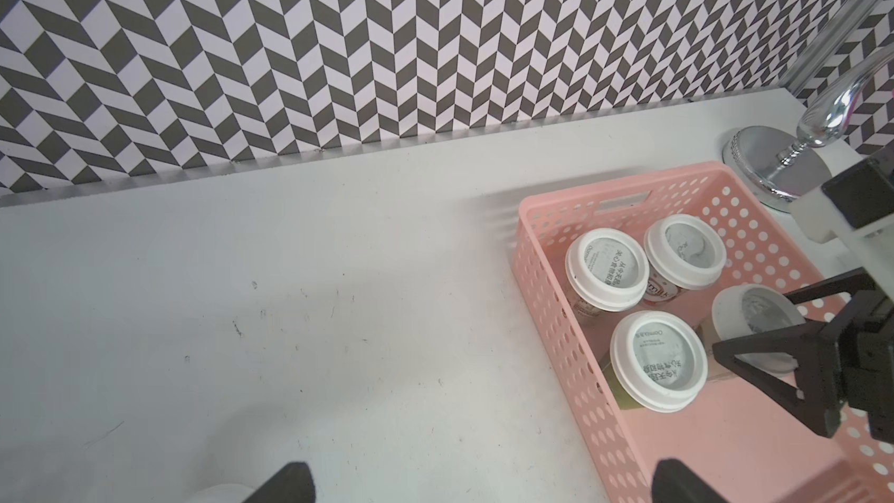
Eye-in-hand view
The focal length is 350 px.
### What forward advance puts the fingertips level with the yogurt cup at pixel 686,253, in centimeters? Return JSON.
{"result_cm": 24.6}

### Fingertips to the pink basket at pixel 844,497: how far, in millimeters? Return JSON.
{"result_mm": 424}

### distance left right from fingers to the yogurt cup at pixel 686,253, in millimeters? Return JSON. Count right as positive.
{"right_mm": 213}

